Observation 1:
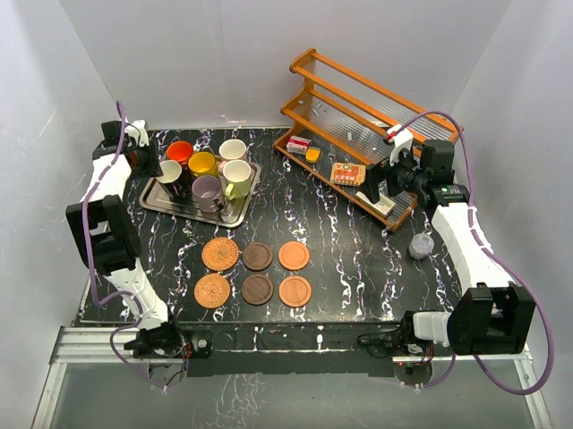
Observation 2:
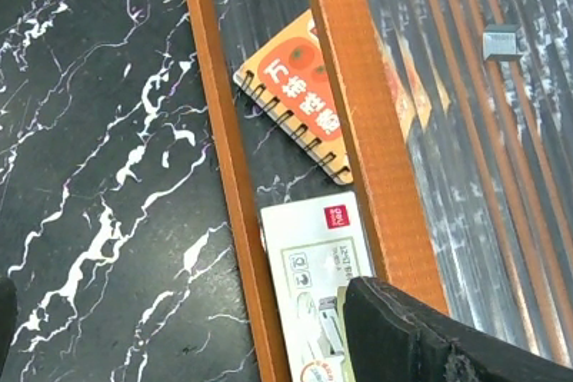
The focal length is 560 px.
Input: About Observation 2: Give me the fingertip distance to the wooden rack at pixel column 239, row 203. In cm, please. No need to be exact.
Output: 19 cm away.
